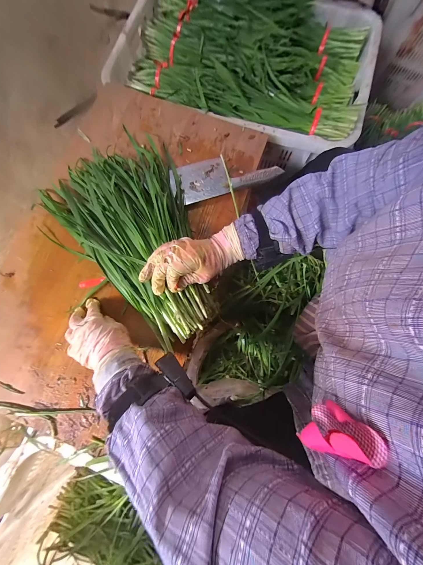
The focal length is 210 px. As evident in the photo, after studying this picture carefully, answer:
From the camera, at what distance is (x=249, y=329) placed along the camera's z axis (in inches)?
18.84

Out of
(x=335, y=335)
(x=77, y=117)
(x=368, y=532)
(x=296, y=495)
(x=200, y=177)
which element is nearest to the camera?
(x=368, y=532)

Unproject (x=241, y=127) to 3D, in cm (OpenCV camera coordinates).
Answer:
(6.8, -35.8, 48.9)

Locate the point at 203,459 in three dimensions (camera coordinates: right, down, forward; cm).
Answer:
(-0.8, 17.3, 21.0)

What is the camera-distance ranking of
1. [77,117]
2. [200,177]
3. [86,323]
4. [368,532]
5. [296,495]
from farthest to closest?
1. [77,117]
2. [200,177]
3. [86,323]
4. [296,495]
5. [368,532]

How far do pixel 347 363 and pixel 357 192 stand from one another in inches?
8.11

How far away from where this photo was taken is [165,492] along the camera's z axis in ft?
0.581

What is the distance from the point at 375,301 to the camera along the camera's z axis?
0.179m

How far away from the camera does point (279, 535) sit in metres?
0.138

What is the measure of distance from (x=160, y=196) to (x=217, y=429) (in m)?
0.386

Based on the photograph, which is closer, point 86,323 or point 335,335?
point 335,335

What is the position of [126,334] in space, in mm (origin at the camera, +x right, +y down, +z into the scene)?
(-143, 86, 358)

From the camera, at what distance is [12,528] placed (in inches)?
17.97

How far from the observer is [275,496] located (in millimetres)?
158

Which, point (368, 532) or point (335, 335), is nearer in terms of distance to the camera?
point (368, 532)

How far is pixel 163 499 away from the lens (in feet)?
0.571

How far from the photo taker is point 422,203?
18.1 centimetres

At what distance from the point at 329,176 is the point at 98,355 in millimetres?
414

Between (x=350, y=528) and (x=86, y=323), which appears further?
(x=86, y=323)

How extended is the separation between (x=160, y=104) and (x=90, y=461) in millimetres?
745

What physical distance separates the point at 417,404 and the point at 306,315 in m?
0.267

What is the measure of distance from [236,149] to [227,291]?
0.316 meters

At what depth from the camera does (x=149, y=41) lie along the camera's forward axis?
0.587m
